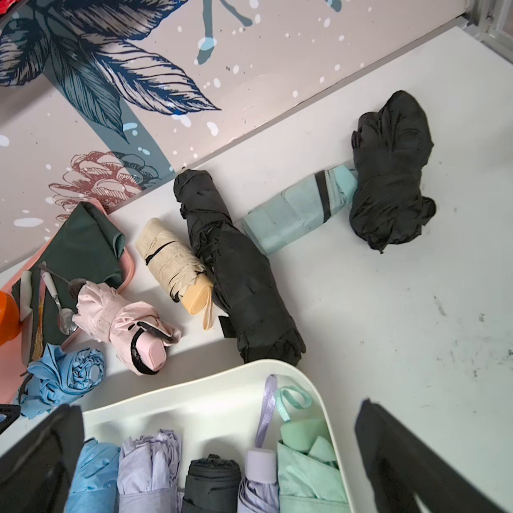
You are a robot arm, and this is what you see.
Q1. If you covered the right half of this photo with your hand, would most of the cream umbrella at (168, 259) still be visible?
A1. yes

Q2. If you covered the right half of this photo with your hand, would most of the pale pink umbrella at (115, 319) still be visible?
A2. yes

Q3. To retreat from the pale pink umbrella at (115, 319), should a gripper at the image's centre head right or left in the picture?
A3. right

Q4. Is the claim 'the cream umbrella at (168, 259) is not on the right side of the photo' correct?
A4. yes

